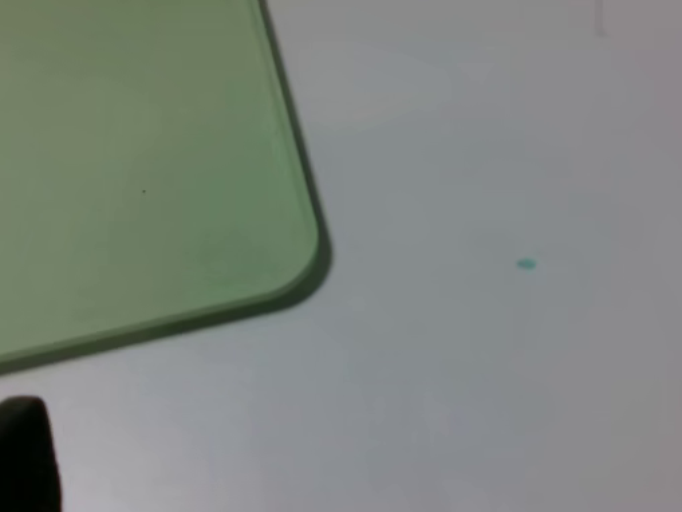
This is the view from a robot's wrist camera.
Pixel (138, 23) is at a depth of 51 centimetres.
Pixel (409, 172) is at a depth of 44 centimetres.
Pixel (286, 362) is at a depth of 39 centimetres.
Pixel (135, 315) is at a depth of 40 centimetres.
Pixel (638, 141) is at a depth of 44 centimetres.
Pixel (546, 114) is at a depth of 46 centimetres.
